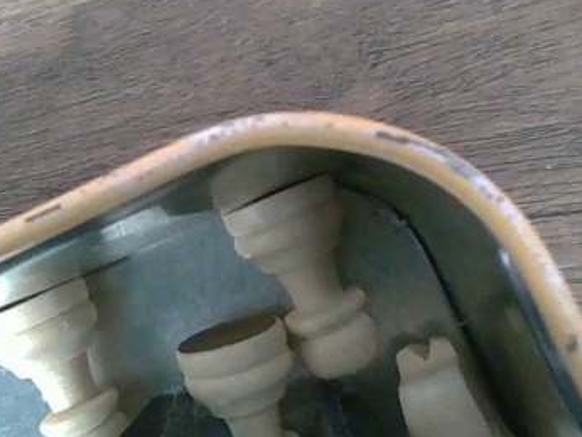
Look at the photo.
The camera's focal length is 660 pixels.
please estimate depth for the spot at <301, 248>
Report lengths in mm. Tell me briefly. Maybe 92 mm.
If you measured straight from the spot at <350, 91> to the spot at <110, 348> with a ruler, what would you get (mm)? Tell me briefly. Around 57 mm, point to point.
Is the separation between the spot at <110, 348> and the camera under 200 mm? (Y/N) Y
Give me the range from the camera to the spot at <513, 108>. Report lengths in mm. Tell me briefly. About 106 mm.
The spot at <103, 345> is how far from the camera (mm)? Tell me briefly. Estimated at 104 mm.
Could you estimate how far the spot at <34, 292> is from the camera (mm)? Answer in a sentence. Its depth is about 96 mm.
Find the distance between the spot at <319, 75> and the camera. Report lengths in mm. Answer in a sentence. The camera is 108 mm from the spot at <319, 75>.
